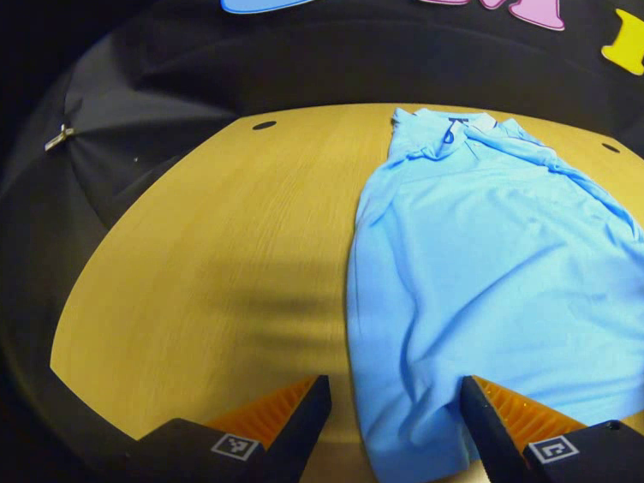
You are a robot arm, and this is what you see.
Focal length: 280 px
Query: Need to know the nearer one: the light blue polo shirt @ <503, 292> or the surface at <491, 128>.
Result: light blue polo shirt @ <503, 292>
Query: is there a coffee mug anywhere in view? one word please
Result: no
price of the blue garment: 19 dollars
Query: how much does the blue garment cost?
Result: 19 dollars
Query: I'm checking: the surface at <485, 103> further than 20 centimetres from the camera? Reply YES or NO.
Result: YES
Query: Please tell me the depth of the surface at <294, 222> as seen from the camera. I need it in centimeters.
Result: 25.5
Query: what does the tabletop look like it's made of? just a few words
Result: wood or wood-look laminate
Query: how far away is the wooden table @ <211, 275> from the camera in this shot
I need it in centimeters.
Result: 22.4
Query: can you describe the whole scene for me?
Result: a light blue garment is spread out on a yellowish wood-look table, with two orange and black gripper fingers reaching in from the bottom. behind the table is a dark backdrop with parts of some colorful cutout shapes along the top.
